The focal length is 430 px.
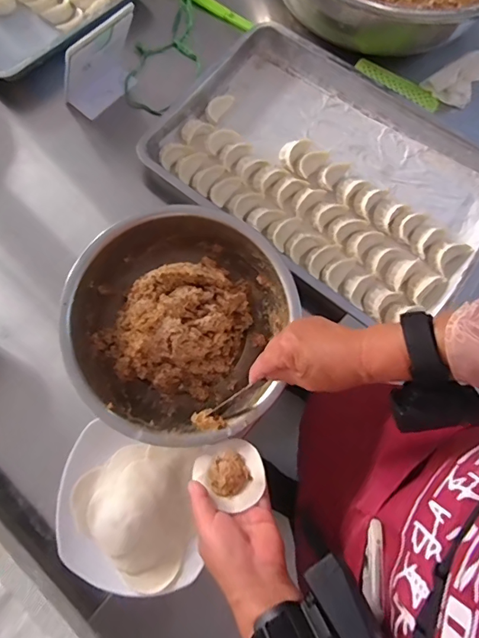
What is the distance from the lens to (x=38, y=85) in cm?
68.9

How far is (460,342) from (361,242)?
0.291 m

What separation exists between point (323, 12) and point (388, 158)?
0.297 m

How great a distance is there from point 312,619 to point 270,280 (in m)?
0.331

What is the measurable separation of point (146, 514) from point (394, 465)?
26.8cm

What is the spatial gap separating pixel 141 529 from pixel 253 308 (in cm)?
28.8

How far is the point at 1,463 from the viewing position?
58.1 centimetres

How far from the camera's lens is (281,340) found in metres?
0.435

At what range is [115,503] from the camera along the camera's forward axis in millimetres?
518

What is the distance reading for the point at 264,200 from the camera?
0.628m

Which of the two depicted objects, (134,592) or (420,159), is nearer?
(134,592)

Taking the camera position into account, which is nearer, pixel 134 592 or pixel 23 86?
pixel 134 592

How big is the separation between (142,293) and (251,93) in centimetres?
39.4

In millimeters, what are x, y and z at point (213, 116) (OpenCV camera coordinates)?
(-41, -329, 653)

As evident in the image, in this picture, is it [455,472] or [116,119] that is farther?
[116,119]

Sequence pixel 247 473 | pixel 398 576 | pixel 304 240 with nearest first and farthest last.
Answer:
pixel 398 576 → pixel 247 473 → pixel 304 240

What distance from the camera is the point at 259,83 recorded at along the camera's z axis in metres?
0.668

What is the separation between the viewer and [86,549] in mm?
524

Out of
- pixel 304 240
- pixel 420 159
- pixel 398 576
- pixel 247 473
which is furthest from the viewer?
pixel 420 159

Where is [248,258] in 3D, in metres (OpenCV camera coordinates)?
(0.011, -0.084, 0.577)

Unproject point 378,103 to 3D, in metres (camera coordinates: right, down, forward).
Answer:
(0.227, -0.353, 0.681)

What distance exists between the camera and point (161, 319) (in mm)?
519

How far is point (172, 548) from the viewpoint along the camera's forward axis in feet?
1.757
